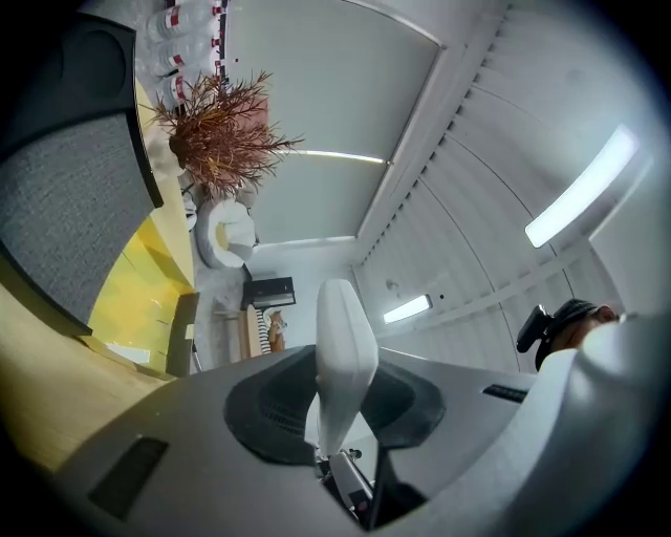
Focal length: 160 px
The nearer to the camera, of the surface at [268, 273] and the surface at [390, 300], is the surface at [390, 300].
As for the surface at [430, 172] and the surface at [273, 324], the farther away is the surface at [273, 324].
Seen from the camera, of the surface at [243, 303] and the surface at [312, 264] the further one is the surface at [312, 264].
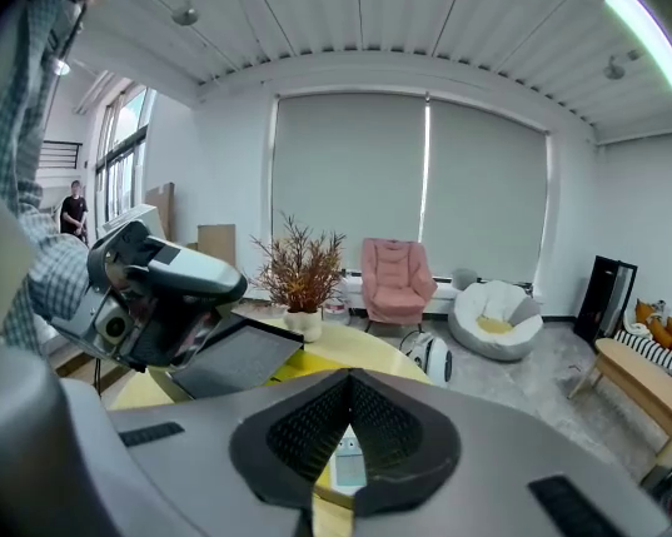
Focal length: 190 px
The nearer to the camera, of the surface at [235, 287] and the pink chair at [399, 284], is the surface at [235, 287].
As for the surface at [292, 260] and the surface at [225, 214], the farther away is the surface at [225, 214].
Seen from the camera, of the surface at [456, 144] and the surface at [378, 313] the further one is the surface at [456, 144].
